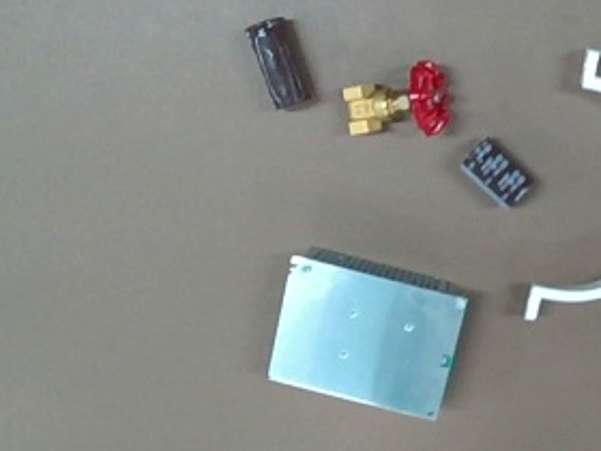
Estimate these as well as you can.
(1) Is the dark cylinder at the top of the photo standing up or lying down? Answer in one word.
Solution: Lying
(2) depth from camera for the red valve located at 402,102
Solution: 0.584 metres or so.
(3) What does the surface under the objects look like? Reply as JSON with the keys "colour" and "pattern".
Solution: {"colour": "greyish brown", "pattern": "plain"}
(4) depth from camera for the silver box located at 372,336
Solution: Approximately 0.606 metres.
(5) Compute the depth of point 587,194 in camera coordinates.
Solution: Somewhere near 0.589 metres.
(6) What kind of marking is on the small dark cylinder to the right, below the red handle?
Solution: It has pale printed markings on its dark side.
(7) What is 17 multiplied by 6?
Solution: 17 multiplied by 6 is 102.
